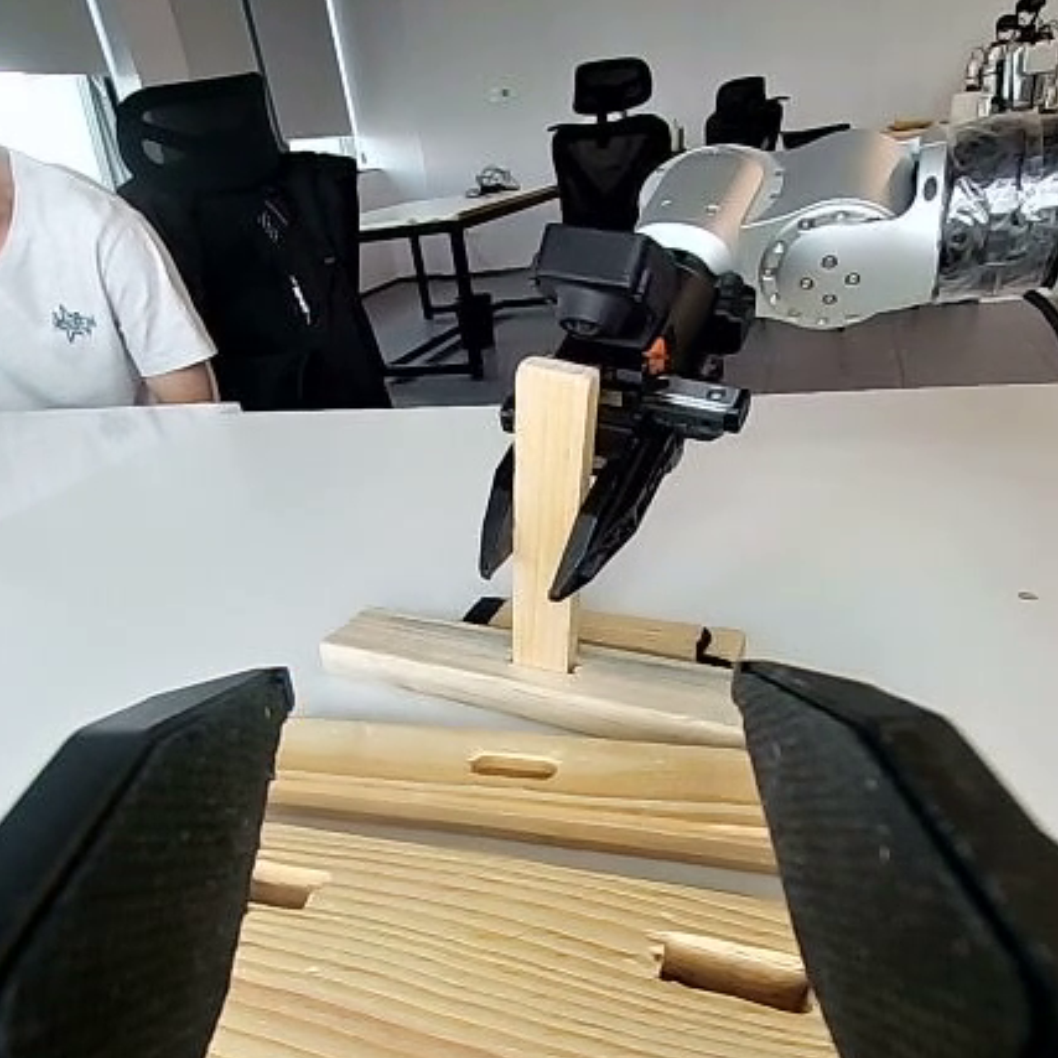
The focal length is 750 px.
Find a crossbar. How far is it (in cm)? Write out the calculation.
Position in the image: (551, 501)
Opposite edges: (538, 671), (559, 359)
Size in the image = √((559 − 538)² + (671 − 359)²) = 313 px
Physical size ≈ 12.2 cm
Distance = focal length × physical size ÷ size in the image = 750 × 12.2 ÷ 313 = 29.2 cm
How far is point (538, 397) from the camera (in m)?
0.26
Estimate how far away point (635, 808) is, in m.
0.23
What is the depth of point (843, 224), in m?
0.29
